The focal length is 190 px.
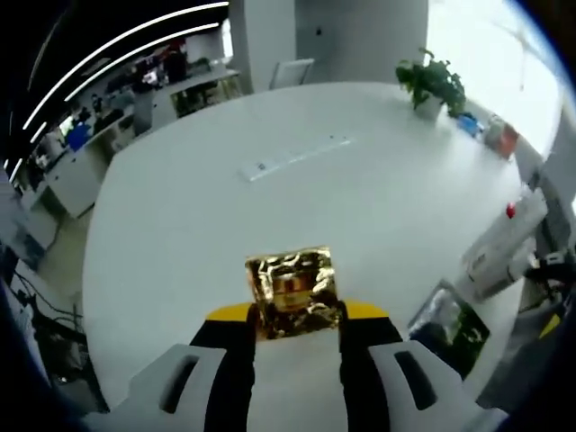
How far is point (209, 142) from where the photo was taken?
465mm

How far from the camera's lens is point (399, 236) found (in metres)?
0.262

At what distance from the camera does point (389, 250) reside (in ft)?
0.811

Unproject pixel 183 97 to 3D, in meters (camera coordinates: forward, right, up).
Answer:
(2.402, -1.857, 1.997)

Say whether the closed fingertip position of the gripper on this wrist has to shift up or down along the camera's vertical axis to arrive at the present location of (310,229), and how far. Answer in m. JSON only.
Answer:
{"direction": "up", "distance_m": 0.029}

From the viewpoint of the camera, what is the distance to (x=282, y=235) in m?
0.273

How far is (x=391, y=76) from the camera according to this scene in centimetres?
175.9

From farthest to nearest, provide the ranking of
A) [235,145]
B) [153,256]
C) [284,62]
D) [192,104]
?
1. [192,104]
2. [284,62]
3. [235,145]
4. [153,256]

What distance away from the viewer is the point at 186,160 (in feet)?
1.368

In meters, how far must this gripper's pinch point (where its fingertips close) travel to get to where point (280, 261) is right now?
0.020

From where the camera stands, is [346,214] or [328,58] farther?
[328,58]

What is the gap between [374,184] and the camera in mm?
336

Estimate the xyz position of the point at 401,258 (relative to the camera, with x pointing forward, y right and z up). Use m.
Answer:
(0.238, 0.156, -0.062)

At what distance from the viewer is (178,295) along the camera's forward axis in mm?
213

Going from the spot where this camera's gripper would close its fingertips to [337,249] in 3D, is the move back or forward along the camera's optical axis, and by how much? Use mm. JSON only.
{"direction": "forward", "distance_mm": 130}

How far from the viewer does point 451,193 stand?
32.0cm

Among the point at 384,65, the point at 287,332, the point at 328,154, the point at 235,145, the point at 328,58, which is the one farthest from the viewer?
the point at 328,58

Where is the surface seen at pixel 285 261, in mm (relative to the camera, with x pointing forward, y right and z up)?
(129, -5, -32)

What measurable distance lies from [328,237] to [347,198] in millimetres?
87

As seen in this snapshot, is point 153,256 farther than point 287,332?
Yes

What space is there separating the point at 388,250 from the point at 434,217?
134mm

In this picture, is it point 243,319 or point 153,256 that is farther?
point 153,256

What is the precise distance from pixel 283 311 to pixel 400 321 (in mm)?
169

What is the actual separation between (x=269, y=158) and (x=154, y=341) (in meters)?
0.395

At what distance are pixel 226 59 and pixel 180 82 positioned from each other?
117.3cm

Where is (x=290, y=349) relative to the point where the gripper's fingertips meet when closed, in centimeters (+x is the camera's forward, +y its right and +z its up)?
(5.0, 0.0, -9.8)
